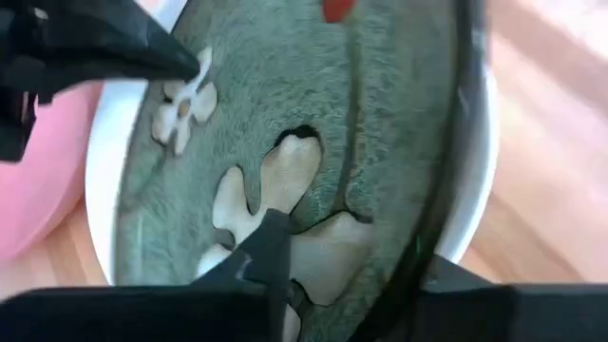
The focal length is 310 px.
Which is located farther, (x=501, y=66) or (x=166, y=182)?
(x=166, y=182)

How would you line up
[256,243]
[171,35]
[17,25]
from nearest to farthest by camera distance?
[256,243], [17,25], [171,35]

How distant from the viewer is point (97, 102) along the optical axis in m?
0.232

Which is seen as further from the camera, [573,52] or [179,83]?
[179,83]

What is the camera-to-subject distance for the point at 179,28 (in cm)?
18.9

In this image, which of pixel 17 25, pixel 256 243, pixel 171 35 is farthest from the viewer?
pixel 171 35

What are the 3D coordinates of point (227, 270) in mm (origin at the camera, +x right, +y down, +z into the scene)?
(-15, 20, 63)

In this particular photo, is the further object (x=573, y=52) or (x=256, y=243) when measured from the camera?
(x=573, y=52)

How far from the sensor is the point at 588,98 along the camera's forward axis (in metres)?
0.132

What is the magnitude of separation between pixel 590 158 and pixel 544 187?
0.021 metres

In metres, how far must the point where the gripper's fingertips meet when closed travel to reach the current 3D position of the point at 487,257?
0.077

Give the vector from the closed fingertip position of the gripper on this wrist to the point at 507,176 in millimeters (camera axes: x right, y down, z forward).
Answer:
(81, -16, 28)

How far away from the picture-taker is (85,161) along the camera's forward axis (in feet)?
0.677

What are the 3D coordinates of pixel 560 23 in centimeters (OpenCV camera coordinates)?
(11.8, -6.8, 14.1)

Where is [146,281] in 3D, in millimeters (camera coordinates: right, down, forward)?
(-80, 57, 158)

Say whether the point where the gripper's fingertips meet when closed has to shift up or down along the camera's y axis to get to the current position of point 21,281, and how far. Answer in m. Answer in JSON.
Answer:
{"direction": "down", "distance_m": 0.065}

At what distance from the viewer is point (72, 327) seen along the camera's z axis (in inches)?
1.40

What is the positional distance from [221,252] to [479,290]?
129 mm

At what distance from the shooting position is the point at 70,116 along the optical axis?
0.243m

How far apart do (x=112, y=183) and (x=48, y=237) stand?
99 mm

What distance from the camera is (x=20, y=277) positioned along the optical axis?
233mm

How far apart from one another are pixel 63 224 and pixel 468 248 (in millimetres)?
268

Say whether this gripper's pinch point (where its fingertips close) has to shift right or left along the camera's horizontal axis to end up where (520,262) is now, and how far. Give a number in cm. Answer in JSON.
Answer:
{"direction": "right", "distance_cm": 8.1}

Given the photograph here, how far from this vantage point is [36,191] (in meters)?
0.239

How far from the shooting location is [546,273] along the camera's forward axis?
0.126m

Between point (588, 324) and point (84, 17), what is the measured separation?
183 millimetres

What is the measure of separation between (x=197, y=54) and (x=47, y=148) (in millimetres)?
162
